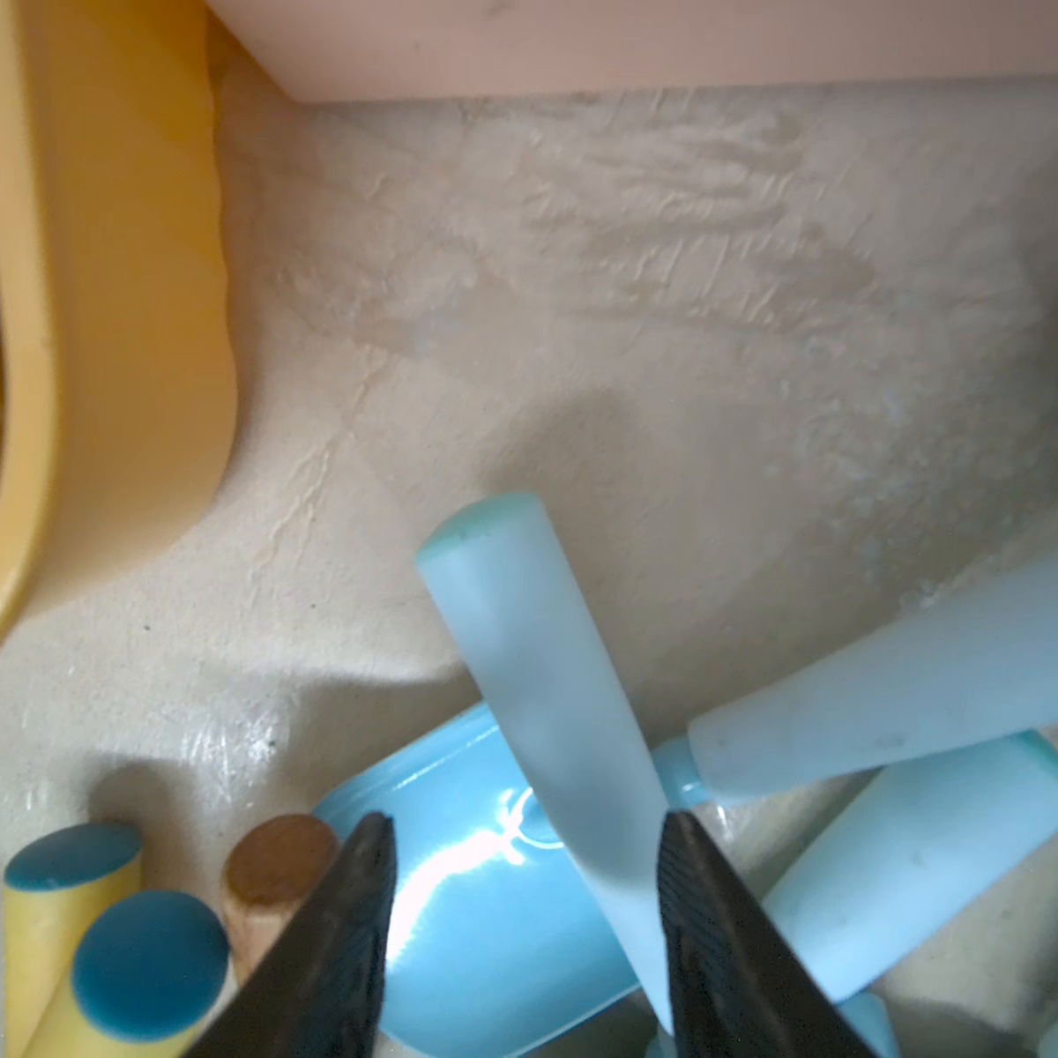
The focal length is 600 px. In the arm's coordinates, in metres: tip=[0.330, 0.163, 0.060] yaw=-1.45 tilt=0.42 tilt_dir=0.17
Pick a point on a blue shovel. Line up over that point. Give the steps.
Blue shovel: at (540, 660)
Where the gripper would land: (531, 812)
Error right in the picture ≈ 0.001 m
Error up in the picture ≈ 0.028 m
Picture right, in the arm's axes = (cos(yaw), sin(yaw)) = (cos(-1.45), sin(-1.45)) = (0.121, -0.993)
Picture up, in the arm's axes = (-sin(yaw), cos(yaw)) = (0.993, 0.121)
Move = error right × picture right + error up × picture up = 0.001 × (0.121, -0.993) + 0.028 × (0.993, 0.121) = (0.028, 0.002) m
Goal = tip + move = (0.330, 0.163) + (0.028, 0.002) = (0.358, 0.165) m
Length of the move = √(0.028² + 0.002²) = 0.028 m
Lined up already (within 0.02 m)? 0.028 ≥ 0.02, so no
